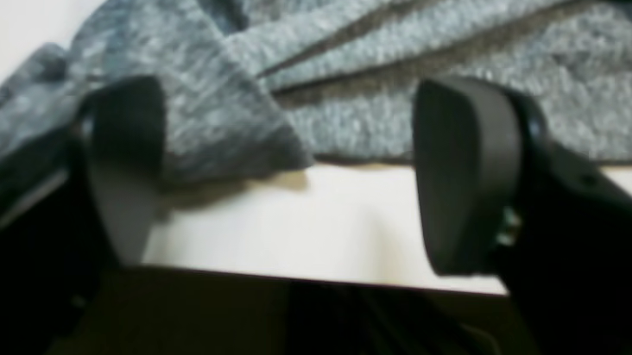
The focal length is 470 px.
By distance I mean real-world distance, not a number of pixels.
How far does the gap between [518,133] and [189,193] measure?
10.4cm

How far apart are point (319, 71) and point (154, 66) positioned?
1.99 inches

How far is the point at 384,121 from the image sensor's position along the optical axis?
15.6 cm

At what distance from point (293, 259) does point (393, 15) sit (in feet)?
0.28

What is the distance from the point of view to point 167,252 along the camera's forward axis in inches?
5.93

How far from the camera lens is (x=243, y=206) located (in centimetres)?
15.3

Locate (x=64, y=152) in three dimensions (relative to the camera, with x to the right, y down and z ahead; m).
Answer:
(-0.042, -0.004, 0.076)

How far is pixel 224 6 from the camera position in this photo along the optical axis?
14.7cm

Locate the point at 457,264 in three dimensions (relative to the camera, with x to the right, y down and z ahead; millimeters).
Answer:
(26, 16, 90)

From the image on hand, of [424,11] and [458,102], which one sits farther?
[424,11]

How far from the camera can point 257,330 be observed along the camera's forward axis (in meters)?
0.94

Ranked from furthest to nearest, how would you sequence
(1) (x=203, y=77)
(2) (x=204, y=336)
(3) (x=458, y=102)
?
1. (2) (x=204, y=336)
2. (1) (x=203, y=77)
3. (3) (x=458, y=102)

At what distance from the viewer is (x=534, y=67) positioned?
0.16 meters

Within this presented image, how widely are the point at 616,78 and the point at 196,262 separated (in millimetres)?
157

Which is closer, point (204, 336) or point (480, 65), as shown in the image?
point (480, 65)

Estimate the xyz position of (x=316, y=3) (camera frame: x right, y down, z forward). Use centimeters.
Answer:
(0.0, -5.6, 14.7)

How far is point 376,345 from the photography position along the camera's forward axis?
0.43 meters

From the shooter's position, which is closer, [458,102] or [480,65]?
[458,102]

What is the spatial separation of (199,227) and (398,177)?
0.222 feet

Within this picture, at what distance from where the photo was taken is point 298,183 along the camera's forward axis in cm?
15.5

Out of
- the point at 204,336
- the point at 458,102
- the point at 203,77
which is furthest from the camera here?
the point at 204,336

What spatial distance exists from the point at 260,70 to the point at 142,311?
0.86m

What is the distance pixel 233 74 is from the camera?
128mm
